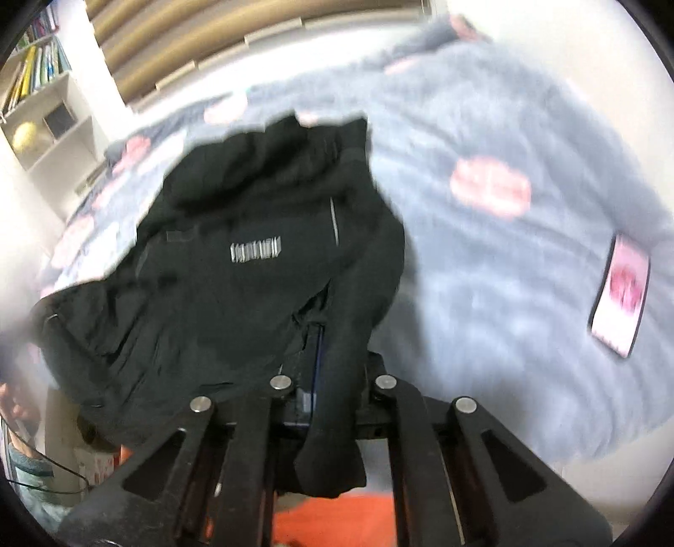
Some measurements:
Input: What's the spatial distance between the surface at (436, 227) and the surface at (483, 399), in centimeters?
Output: The actual distance between the surface at (436, 227) and the surface at (483, 399) is close to 19.6 cm.
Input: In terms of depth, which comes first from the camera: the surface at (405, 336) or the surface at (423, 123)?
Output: Weighing the surface at (405, 336) against the surface at (423, 123) for camera distance, the nearer is the surface at (405, 336).
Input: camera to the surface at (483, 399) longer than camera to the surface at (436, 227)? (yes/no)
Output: No
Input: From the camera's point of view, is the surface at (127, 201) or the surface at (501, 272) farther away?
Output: Of the pair the surface at (501, 272) and the surface at (127, 201), the one farther out is the surface at (127, 201).
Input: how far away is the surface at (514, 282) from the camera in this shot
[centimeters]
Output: The camera is separated from the surface at (514, 282) by 22.2 cm.
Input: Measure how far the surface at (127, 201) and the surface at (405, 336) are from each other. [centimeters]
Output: The surface at (127, 201) and the surface at (405, 336) are 80.0 cm apart.
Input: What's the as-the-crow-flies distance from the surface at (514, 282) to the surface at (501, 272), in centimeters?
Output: The actual distance between the surface at (514, 282) and the surface at (501, 272) is close to 2.0 cm.
